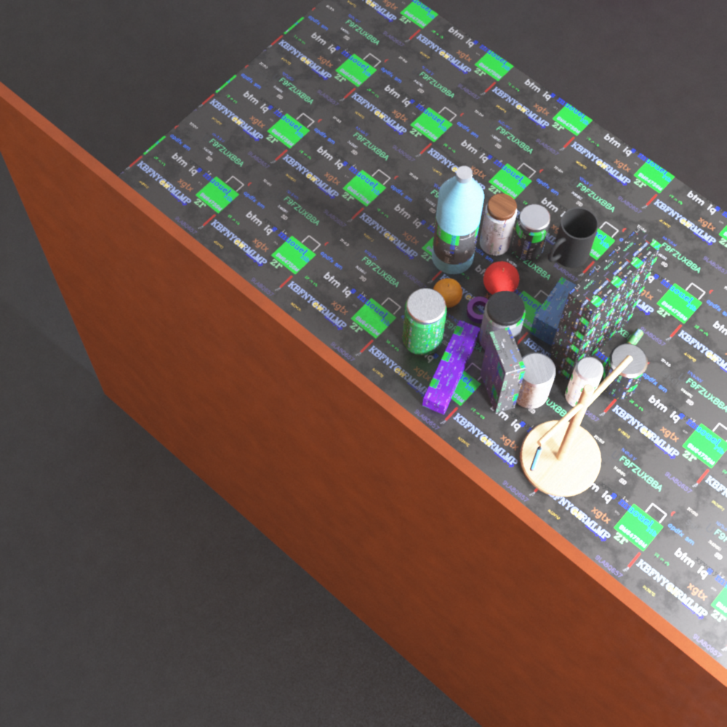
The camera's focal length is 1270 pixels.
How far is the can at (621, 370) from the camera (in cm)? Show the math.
Real size ≈ 7.2 cm
Endpoints: (606, 363), (640, 379)
Apparent size = √((640 - 606)² + (379 - 363)²) = 38 px
Depth = focal length × real size / apparent size = 1270 × 7.2 / 38 = 240.6 cm
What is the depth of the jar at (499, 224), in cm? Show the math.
Real size ≈ 6.0 cm
Endpoints: (483, 221), (513, 227)
Apparent size = √((513 - 483)² + (227 - 221)²) = 31 px
Depth = focal length × real size / apparent size = 1270 × 6.0 / 31 = 245.8 cm
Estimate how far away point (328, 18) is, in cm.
294.9
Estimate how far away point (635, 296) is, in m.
2.490
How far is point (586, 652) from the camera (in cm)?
206.4
